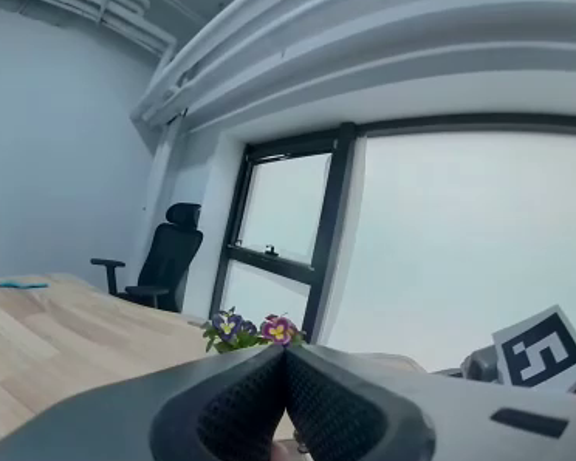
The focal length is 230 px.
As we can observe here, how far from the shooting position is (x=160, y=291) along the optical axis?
1.121m

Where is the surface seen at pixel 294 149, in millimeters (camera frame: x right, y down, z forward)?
(49, -547, 1523)

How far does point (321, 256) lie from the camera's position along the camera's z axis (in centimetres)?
123.1

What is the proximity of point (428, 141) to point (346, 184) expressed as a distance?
0.487 meters

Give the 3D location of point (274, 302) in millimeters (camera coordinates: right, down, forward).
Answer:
(-83, 465, 1461)

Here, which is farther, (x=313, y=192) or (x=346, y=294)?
(x=313, y=192)

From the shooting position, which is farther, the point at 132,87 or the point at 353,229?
the point at 132,87

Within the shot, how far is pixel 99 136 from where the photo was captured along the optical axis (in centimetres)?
176.9

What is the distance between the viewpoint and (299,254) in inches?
56.10

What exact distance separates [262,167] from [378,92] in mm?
1043

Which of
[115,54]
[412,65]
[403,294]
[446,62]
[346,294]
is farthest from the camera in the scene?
[115,54]

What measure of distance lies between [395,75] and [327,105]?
377 millimetres

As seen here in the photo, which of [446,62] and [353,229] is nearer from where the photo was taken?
[446,62]

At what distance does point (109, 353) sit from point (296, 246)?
1.165 m

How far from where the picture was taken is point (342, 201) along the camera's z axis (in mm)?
1235

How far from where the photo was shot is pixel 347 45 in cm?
95.0

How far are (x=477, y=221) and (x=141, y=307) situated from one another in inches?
54.10

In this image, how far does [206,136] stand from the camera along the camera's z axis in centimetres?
180.8

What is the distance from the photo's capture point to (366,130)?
123.6cm

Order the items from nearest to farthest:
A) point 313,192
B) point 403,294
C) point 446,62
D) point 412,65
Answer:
point 446,62
point 412,65
point 403,294
point 313,192

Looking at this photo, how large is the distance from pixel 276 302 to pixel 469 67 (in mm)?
1552

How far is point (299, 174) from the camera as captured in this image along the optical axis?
59.91 inches

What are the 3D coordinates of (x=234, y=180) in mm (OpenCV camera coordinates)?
(-421, -400, 1795)
